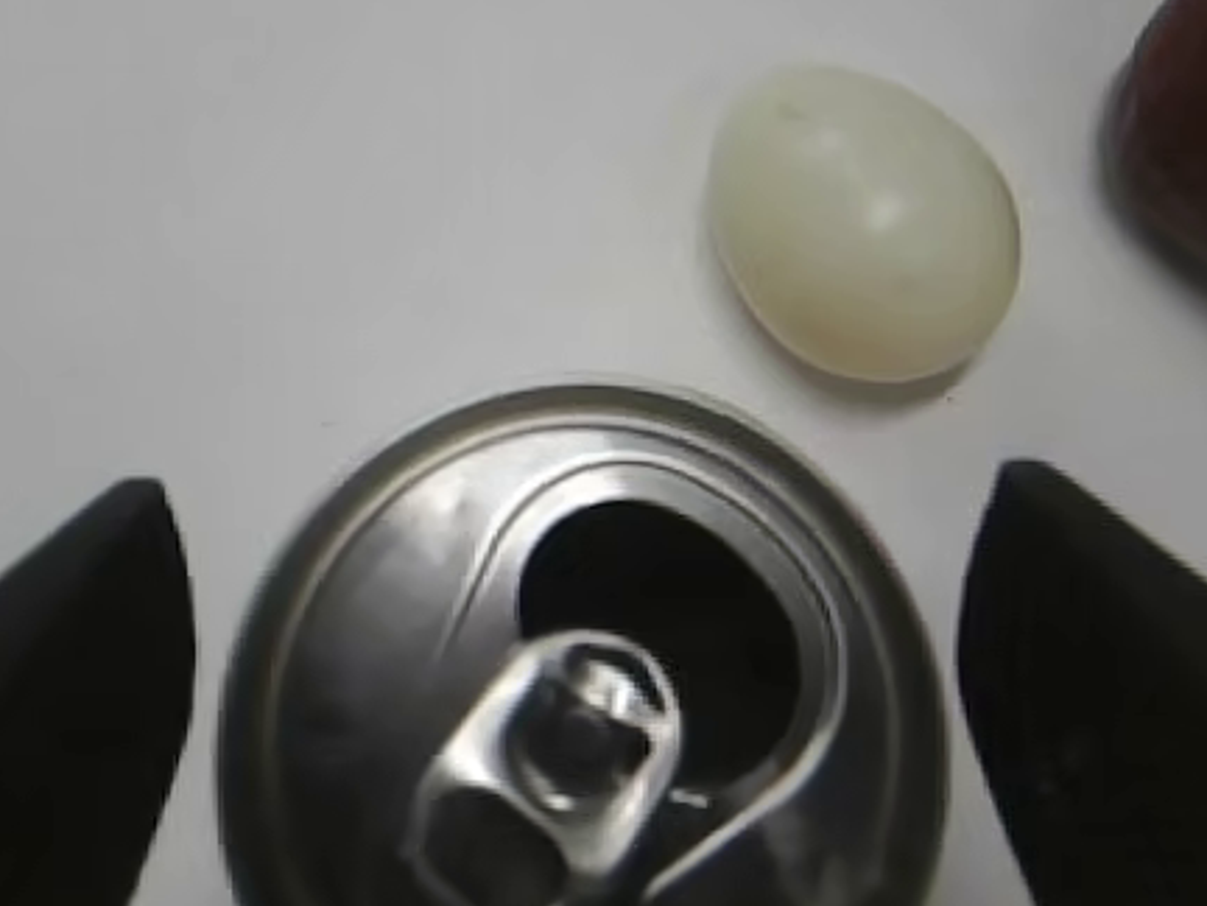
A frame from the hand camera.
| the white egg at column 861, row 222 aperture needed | 50 millimeters. |
